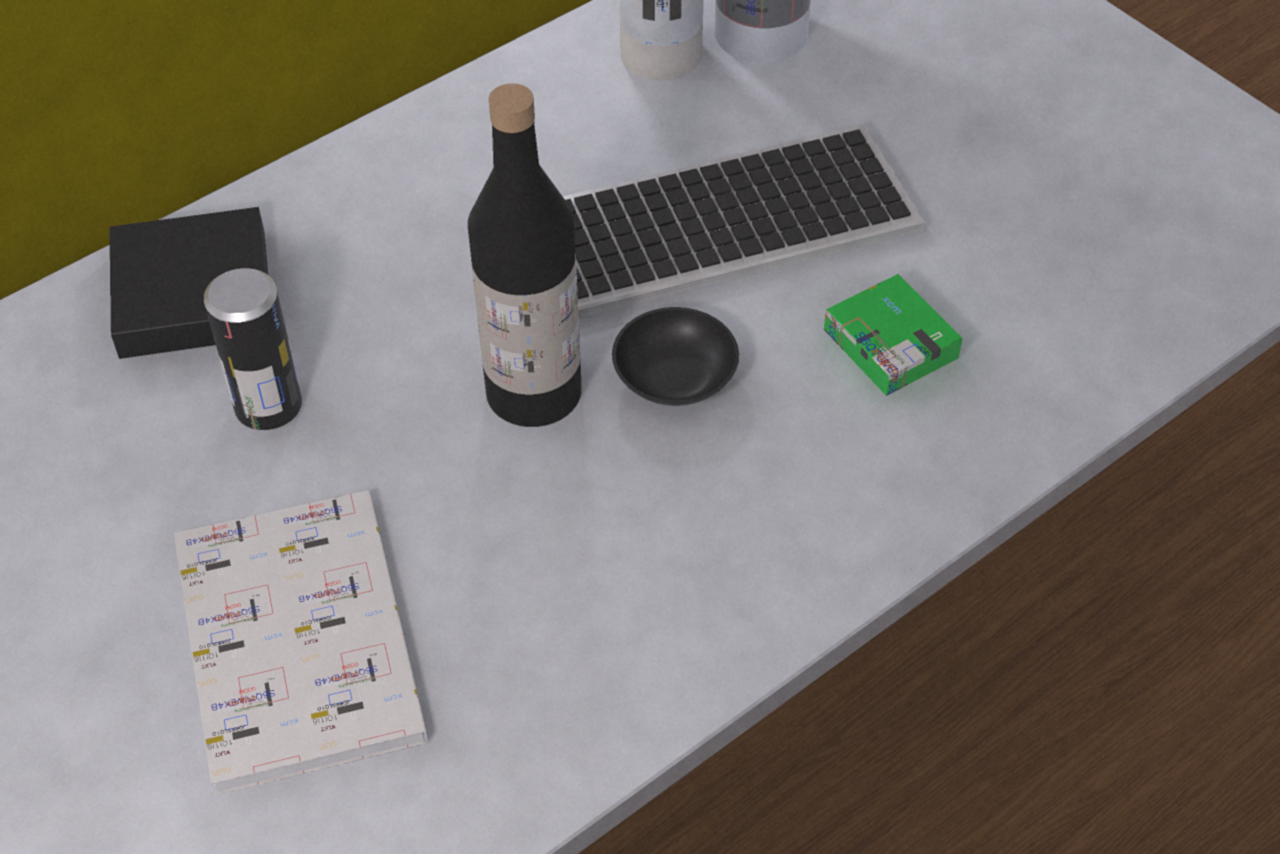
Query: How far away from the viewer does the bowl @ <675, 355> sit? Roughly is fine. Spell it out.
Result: One hundred forty-eight centimetres
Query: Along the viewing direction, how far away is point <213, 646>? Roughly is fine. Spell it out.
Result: One hundred twenty-nine centimetres
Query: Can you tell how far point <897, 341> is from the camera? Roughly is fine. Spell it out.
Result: One hundred forty-six centimetres
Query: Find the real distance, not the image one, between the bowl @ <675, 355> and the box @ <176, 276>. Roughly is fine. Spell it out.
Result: Forty-one centimetres
